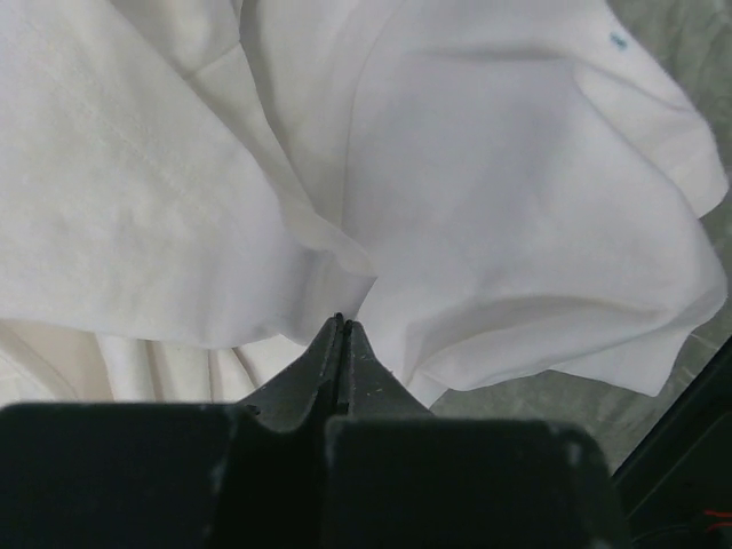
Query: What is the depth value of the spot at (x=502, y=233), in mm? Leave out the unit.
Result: 186
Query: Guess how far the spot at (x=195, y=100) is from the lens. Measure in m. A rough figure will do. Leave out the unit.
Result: 0.13
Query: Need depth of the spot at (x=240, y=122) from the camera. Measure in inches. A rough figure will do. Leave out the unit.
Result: 6
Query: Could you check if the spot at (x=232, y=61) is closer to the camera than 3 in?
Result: Nope
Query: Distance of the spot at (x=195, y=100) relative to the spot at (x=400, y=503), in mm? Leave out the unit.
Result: 134
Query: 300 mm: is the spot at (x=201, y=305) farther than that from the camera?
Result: Nope
